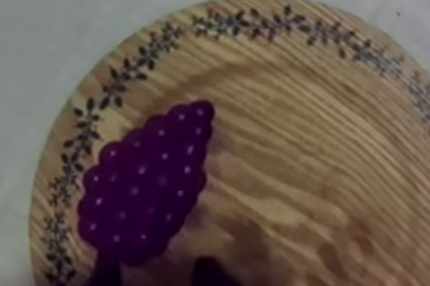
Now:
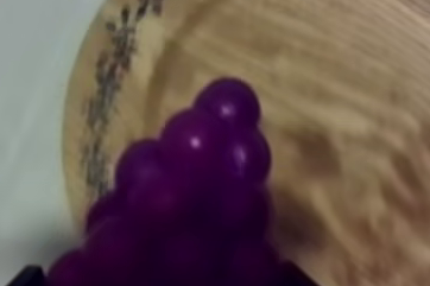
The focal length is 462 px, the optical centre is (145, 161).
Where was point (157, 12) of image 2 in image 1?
[119, 103]
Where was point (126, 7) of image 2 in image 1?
[92, 96]
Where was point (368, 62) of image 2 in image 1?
[304, 159]
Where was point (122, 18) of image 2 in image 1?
[88, 106]
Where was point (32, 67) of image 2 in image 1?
[9, 140]
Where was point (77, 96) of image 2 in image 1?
[45, 171]
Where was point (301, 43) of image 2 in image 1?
[243, 139]
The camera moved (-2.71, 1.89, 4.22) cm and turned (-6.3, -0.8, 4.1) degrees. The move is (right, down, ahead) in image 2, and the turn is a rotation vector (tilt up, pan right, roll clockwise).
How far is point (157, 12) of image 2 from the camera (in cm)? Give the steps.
Same point in image 1: (119, 103)
Lens distortion: too large to triangulate
Estimated depth ≈ 29.2 cm
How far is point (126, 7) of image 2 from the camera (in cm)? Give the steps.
Same point in image 1: (92, 96)
Lens distortion: too large to triangulate
Estimated depth ≈ 29.7 cm
